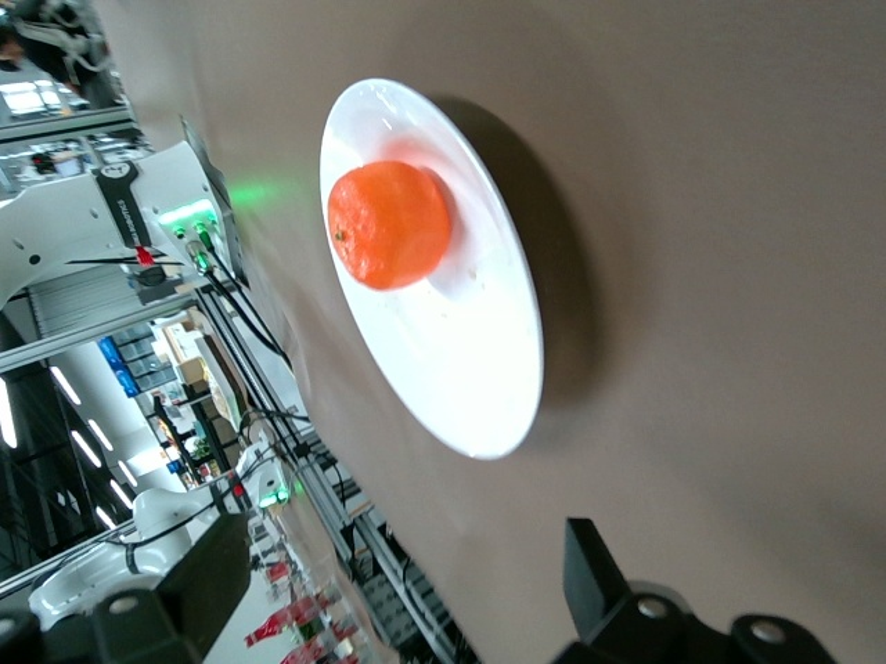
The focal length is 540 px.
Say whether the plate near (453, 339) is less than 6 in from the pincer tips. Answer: Nope.
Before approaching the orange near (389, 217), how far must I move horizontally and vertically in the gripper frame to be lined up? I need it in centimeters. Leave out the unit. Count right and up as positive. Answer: [-1.7, 10.6]
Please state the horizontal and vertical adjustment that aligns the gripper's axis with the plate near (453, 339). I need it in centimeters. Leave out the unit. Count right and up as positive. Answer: [1.7, 3.6]
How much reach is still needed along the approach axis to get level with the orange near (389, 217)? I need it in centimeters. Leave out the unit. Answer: 12.6
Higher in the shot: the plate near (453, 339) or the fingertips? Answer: The plate near (453, 339).
